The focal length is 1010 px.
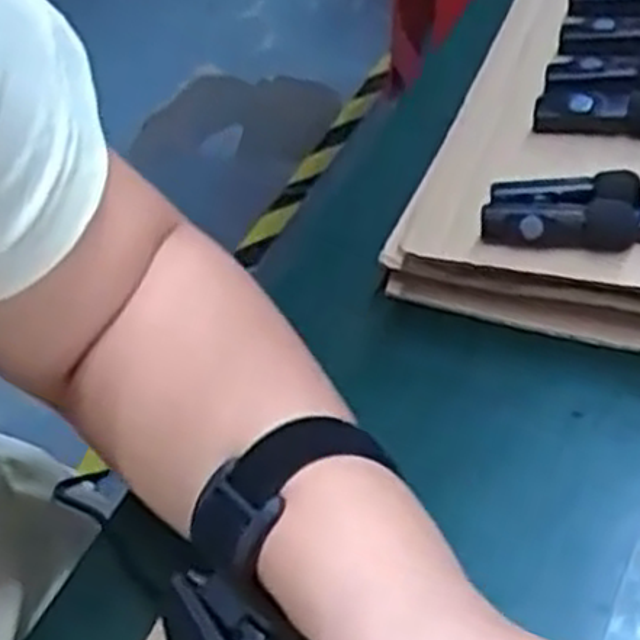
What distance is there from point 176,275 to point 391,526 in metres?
0.14

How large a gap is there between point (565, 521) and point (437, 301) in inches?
5.05

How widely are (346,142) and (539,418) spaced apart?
129.3 centimetres

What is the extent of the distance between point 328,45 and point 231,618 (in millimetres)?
1663

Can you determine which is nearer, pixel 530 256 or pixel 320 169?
pixel 530 256

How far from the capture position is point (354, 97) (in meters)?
1.82

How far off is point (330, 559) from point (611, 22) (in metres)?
0.35

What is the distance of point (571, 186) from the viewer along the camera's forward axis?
1.415ft

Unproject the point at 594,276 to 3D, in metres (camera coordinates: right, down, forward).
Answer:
(0.117, -0.019, 0.423)

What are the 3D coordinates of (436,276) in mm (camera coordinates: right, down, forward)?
(55, -20, 473)

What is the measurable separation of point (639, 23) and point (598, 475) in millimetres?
243

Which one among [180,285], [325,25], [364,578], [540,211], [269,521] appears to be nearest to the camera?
[364,578]

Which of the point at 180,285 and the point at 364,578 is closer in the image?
the point at 364,578

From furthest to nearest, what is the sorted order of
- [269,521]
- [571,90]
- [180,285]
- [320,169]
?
[320,169] → [571,90] → [180,285] → [269,521]

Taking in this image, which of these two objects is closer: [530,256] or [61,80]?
[61,80]

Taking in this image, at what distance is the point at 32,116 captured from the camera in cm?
31.8

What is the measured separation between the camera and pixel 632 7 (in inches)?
20.69

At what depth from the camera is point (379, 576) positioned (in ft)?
0.87

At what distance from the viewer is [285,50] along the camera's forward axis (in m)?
1.91

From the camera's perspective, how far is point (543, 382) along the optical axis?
0.44 m

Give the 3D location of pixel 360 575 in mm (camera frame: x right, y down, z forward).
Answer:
(11, 69, 266)

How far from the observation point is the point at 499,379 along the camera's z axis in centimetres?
45.4

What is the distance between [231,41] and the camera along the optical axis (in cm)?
197.9
